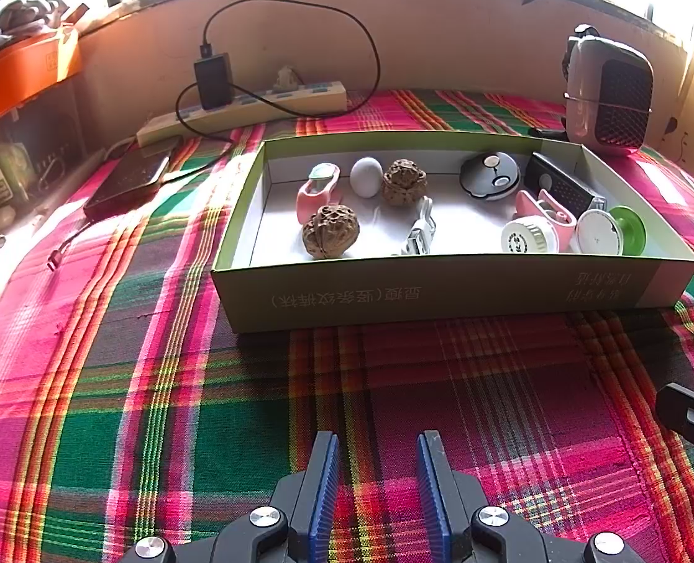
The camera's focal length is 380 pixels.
Of the small ribbed white cap at (529, 234) and the pink clip-shaped case at (319, 191), the one in front from the camera's view is the small ribbed white cap.
distance from the small ribbed white cap at (529, 234) to the plaid cloth at (140, 396) is roughly 19.2 centimetres
From where the picture was taken, the box at (438, 297) is about 15.3 centimetres away.
The estimated depth of the plaid cloth at (140, 396) from the camera is 14.4 centimetres.
As the crow flies, pixel (87, 109) to the pink clip-shaped case at (319, 191) is 49.9 centimetres.
From where the picture was taken, pixel (145, 414) is about 13.7 centimetres away.
